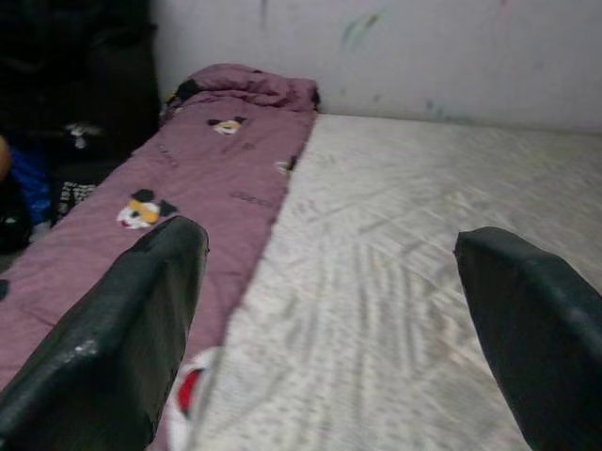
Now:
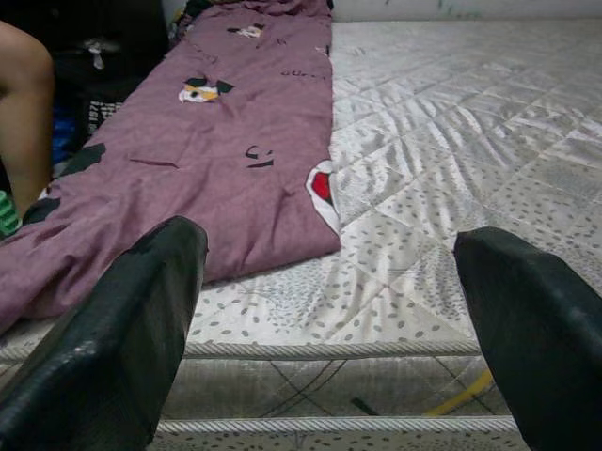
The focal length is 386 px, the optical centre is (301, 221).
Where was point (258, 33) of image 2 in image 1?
[234, 129]
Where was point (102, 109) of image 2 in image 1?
[75, 190]
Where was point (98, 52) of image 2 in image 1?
[79, 134]
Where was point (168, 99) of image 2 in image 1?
[107, 218]
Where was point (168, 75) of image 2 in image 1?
[124, 181]
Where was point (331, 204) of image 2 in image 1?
[190, 416]
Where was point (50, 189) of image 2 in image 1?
out of view
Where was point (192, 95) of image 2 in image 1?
[132, 215]
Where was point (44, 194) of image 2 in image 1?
out of view
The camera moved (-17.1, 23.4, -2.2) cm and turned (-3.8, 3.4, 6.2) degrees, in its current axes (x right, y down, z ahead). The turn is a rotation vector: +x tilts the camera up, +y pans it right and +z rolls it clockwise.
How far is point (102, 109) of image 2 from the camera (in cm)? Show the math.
Same point in image 1: (75, 190)
Lens distortion: small
With the camera's turn undone = (75, 190) rotated by (3.8, -3.4, -6.2) degrees = (38, 189)
Parallax in y = 189 - 109 = 80 px
Pixels from centre = 189 - 221 = -32 px
Depth = (focal length * move down - pixels from centre * move ahead) / parallax = (386 * 23.4 - (-32) * (-2.2)) / 80 = (9032.4 - 70.4) / 80 = 8962 / 80 = 112.0 cm
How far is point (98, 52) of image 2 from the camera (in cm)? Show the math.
Same point in image 1: (79, 134)
Lens distortion: small
With the camera's turn undone = (79, 134) rotated by (3.8, -3.4, -6.2) degrees = (33, 130)
Parallax in y = 130 - 52 = 78 px
Pixels from centre = 130 - 221 = -91 px
Depth = (focal length * move down - pixels from centre * move ahead) / parallax = (386 * 23.4 - (-91) * (-2.2)) / 78 = (9032.4 - 200.2) / 78 = 8832.2 / 78 = 113.2 cm
